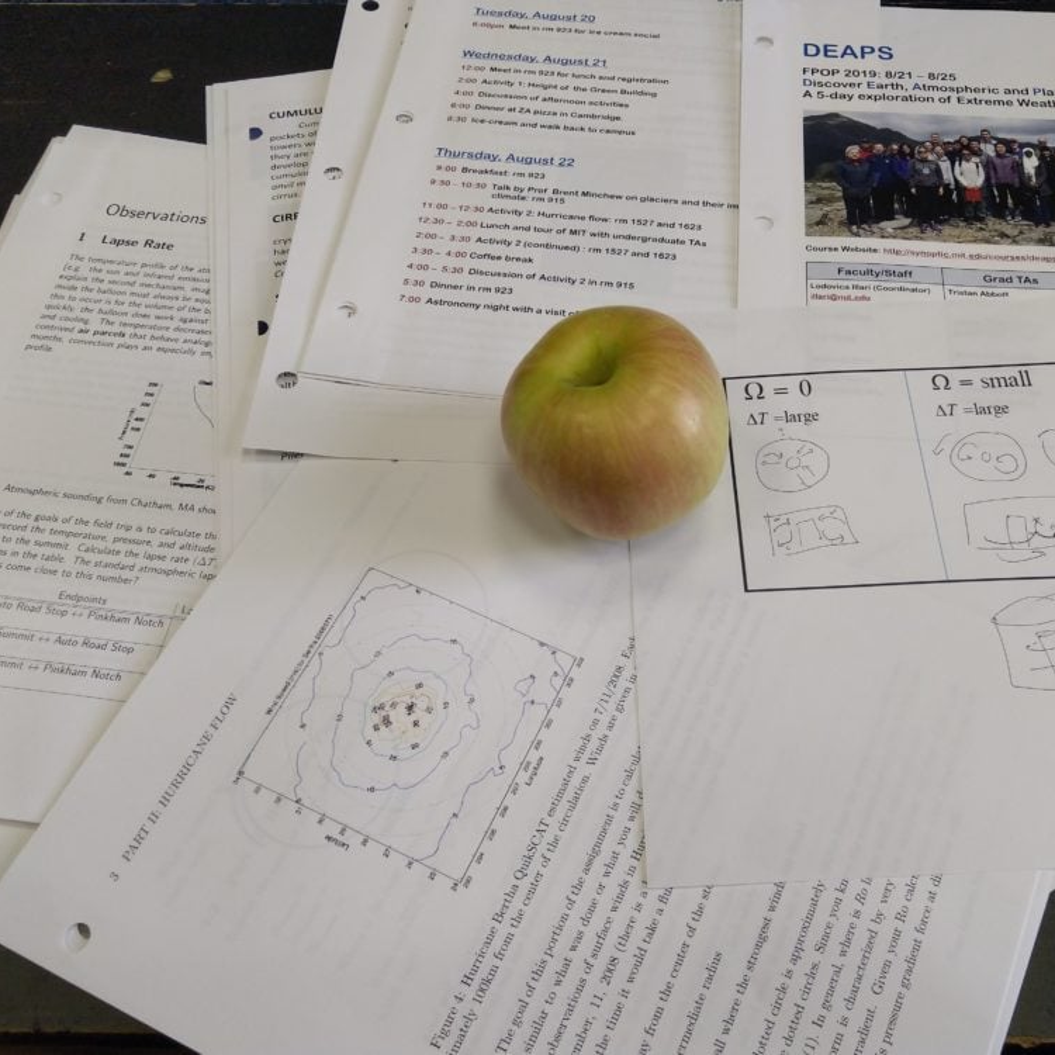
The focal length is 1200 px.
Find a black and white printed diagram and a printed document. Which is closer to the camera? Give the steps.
Black and white printed diagram: pixel (411, 720), depth ≈ 38.1 cm
Printed document: pixel (253, 260), depth ≈ 47.0 cm
Comparison: 38.1 < 47.0
Closer to the camera: black and white printed diagram
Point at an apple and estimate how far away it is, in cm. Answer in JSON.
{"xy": [616, 421], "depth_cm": 36.6}
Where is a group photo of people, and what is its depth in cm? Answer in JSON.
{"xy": [998, 183], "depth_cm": 47.0}
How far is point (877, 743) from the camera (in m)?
0.38
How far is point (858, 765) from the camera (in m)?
0.37
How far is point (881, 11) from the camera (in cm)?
51.2
